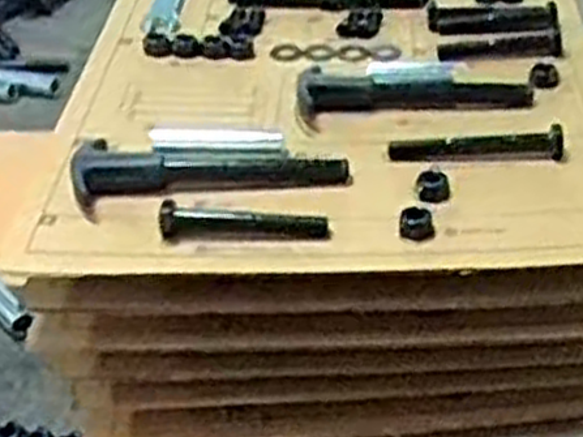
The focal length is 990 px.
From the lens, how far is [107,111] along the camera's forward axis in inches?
21.97

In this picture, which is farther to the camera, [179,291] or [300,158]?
[300,158]

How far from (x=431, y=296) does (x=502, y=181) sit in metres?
0.08

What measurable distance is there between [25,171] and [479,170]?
38.0 cm

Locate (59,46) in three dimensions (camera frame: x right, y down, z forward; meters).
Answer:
(-0.199, -0.150, 0.917)

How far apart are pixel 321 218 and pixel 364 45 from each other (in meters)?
0.19

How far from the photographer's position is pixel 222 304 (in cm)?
46.2

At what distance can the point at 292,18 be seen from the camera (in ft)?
2.13

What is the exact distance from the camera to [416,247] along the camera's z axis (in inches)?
17.61

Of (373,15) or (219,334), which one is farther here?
(373,15)

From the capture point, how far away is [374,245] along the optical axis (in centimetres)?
45.3

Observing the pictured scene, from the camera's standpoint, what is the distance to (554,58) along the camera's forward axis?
58.1 centimetres

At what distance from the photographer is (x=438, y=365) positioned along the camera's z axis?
47.1cm

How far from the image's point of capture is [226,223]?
1.539 feet

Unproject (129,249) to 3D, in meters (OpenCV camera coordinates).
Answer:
(-0.071, 0.015, 0.462)

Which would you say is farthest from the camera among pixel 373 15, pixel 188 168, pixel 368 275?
pixel 373 15

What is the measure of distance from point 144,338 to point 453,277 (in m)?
0.15

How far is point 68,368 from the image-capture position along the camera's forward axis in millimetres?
487

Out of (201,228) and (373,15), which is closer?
(201,228)

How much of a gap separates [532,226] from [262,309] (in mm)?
132

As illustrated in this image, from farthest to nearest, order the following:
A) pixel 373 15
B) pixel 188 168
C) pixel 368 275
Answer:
pixel 373 15 → pixel 188 168 → pixel 368 275

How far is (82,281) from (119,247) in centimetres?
2.2

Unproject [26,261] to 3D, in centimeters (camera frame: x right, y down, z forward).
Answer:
(-11.4, 1.9, 45.8)
